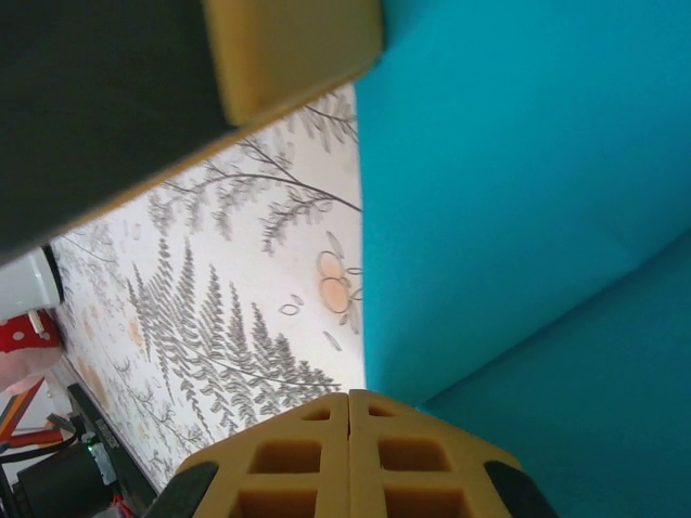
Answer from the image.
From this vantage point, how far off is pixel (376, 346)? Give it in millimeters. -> 100 millimeters
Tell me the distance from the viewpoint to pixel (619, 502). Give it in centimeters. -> 6.5 centimeters
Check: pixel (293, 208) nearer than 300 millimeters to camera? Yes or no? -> Yes
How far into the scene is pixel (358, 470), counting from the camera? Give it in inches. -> 2.4 inches
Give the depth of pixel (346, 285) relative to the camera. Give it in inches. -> 4.1 inches
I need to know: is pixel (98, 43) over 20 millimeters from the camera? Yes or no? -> Yes
